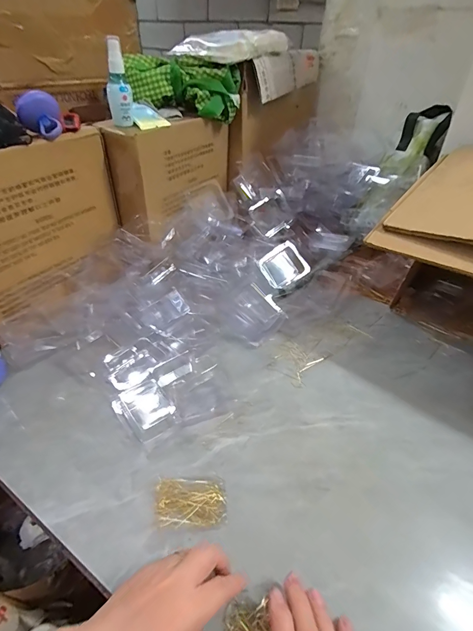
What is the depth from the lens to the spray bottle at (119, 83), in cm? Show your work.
Edge pixels: (111, 35), (124, 127)
True size across the line of sight ~ 15.1 cm
Size in the image = sqrt((124 - 111)**2 + (127 - 35)**2) = 93 px
Focal length ~ 350 px
Distance from the camera = focal length * true size / size in the image = 350 * 15.1 / 93 = 56.8 cm
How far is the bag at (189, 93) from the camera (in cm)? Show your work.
Edge pixels: (125, 76), (239, 95)
True size across the line of sight ~ 22.2 cm
Size in the image = sqrt((239 - 125)**2 + (95 - 76)**2) = 116 px
Distance from the camera = focal length * true size / size in the image = 350 * 22.2 / 116 = 67.0 cm
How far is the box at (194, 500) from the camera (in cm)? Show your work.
Edge pixels: (154, 503), (226, 503)
True size across the line of sight ~ 7.7 cm
Size in the image = 226 - 154 = 72 px
Distance from the camera = focal length * true size / size in the image = 350 * 7.7 / 72 = 37.4 cm
